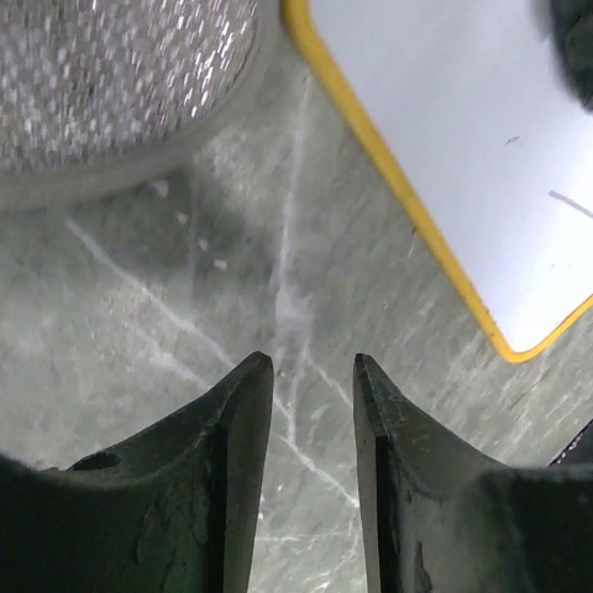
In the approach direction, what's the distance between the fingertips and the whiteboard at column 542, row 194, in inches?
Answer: 3.3in.
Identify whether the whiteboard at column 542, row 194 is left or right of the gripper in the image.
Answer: Right.
